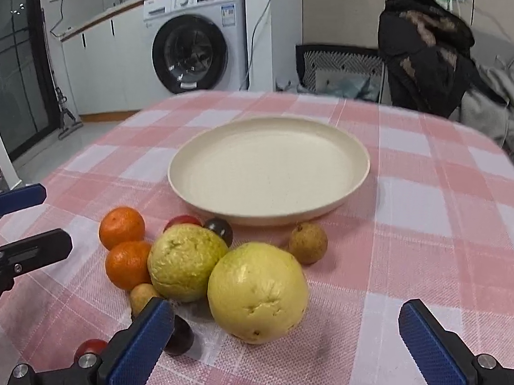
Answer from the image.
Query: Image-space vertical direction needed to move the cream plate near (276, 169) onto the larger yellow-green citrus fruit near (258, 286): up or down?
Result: down
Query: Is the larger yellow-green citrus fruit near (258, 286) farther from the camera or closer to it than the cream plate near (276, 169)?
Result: closer
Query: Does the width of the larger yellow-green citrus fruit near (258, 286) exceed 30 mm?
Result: Yes.
